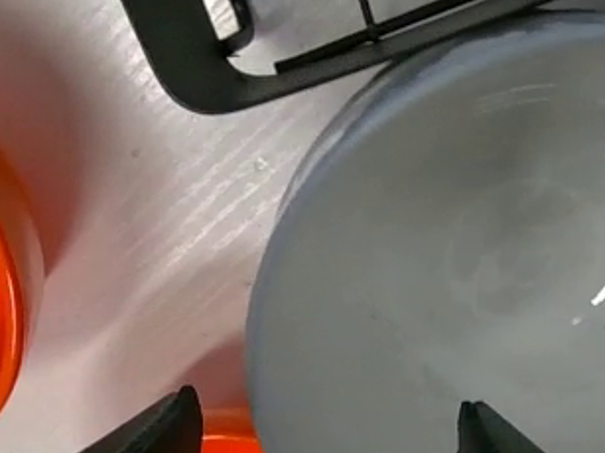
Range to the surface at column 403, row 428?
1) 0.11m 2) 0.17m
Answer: 2)
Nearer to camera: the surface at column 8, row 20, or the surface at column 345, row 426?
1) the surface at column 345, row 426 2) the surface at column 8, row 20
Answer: 1)
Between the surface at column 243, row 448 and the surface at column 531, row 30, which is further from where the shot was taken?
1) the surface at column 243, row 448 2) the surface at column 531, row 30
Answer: 1)
